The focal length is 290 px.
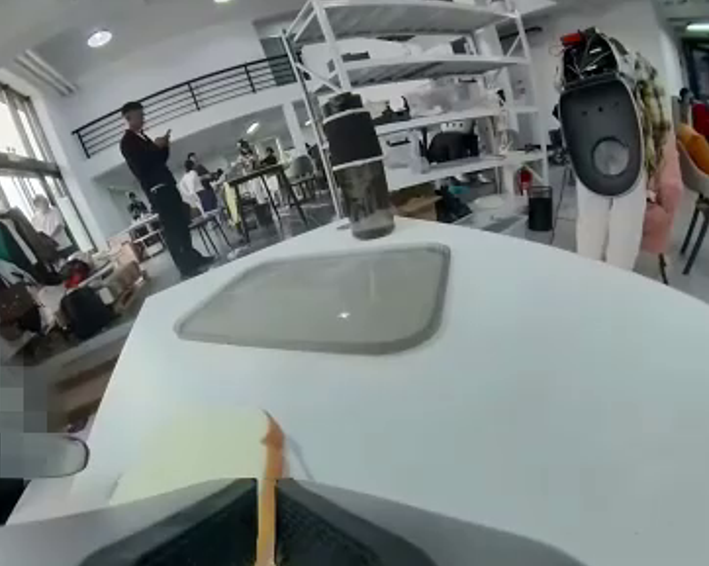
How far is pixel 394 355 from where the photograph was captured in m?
0.255

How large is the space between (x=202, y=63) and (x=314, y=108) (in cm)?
455.9

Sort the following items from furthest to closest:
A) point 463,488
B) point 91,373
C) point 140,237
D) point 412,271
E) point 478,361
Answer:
point 140,237 → point 91,373 → point 412,271 → point 478,361 → point 463,488

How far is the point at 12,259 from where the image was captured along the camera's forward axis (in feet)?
5.106

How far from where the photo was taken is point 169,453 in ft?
0.469

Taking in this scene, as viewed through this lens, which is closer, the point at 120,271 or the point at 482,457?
the point at 482,457

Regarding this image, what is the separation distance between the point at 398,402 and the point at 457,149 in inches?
125.43

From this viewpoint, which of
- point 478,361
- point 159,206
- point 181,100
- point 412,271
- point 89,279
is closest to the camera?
point 478,361

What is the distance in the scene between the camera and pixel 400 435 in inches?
7.00

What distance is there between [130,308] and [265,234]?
1.784m

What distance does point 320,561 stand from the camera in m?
0.065

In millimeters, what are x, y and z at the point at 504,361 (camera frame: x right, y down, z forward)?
(118, 56, 225)

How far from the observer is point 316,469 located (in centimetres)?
16.0

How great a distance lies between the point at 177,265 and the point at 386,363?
3014mm

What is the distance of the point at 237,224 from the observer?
3.194 metres

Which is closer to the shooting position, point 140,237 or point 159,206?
point 159,206

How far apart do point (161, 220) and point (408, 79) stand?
2555 millimetres

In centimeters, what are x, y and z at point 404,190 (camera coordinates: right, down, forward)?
(37.7, -67.3, 224.8)

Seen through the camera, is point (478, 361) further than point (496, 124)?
No

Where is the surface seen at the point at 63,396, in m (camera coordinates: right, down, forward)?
(-2.103, 0.789, 1.371)

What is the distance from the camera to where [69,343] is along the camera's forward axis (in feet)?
5.625

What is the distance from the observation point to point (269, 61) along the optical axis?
5257mm

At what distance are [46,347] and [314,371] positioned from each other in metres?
3.157
